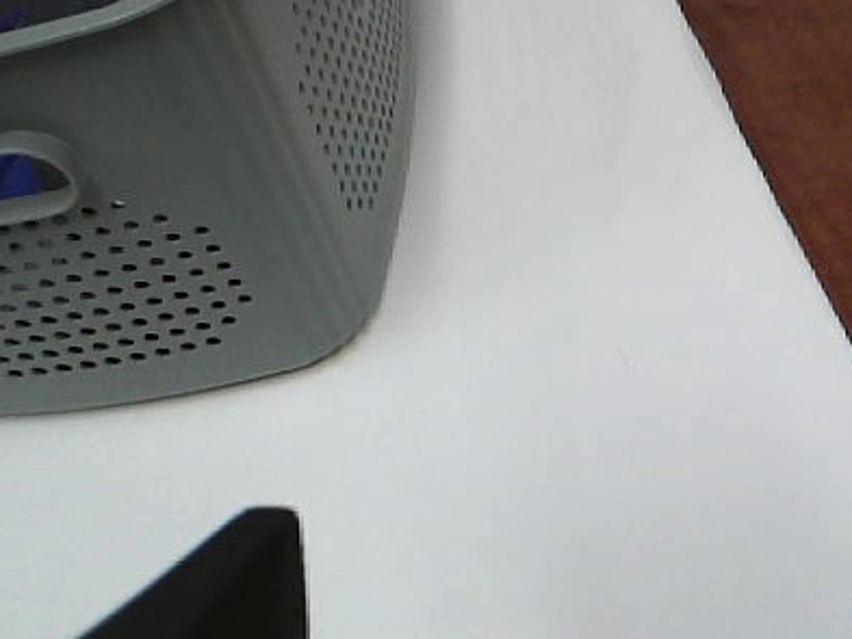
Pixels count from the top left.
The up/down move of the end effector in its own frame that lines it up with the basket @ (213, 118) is 2 mm up.
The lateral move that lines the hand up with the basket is 118 mm left.
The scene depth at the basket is 354 mm.
